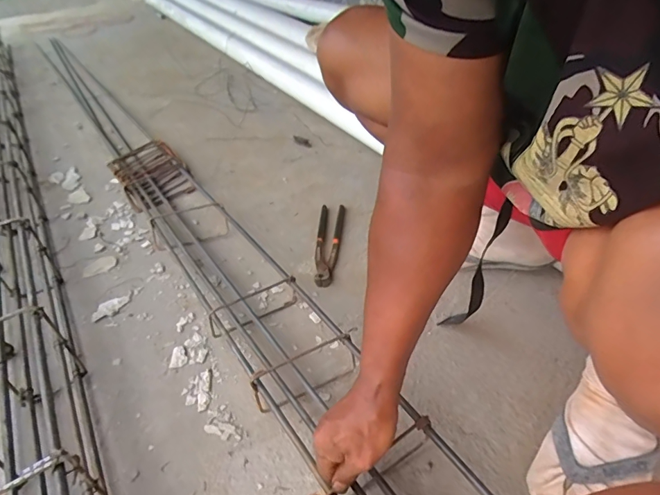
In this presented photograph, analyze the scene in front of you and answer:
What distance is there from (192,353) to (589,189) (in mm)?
588

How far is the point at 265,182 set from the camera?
1.017m

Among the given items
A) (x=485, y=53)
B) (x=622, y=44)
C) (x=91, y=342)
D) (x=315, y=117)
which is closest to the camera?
(x=622, y=44)

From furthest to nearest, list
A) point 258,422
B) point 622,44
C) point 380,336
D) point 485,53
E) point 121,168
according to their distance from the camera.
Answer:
point 121,168, point 258,422, point 380,336, point 485,53, point 622,44

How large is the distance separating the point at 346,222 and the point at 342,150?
0.337 metres

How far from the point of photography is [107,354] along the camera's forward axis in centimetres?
67.4

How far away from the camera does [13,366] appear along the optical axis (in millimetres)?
678

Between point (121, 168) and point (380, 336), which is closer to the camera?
point (380, 336)

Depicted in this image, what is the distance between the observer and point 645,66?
188 mm

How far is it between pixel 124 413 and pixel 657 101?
0.664 metres

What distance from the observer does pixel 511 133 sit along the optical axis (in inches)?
13.36

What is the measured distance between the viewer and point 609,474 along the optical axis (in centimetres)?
46.6

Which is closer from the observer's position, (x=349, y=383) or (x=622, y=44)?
(x=622, y=44)

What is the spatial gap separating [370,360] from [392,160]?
0.186 m

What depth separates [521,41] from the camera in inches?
9.01

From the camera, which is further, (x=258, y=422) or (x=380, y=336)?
(x=258, y=422)

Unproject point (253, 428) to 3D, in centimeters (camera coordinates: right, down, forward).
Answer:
(-10.2, 24.0, 56.9)

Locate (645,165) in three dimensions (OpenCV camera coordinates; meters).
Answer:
(0.149, -0.039, 0.202)

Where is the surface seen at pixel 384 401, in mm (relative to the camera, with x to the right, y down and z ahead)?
(51, 146, 404)

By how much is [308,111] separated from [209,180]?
1.429 ft

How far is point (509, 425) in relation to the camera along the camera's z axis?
55.4cm

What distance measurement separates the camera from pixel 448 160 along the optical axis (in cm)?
31.8

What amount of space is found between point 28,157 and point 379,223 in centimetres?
120.4
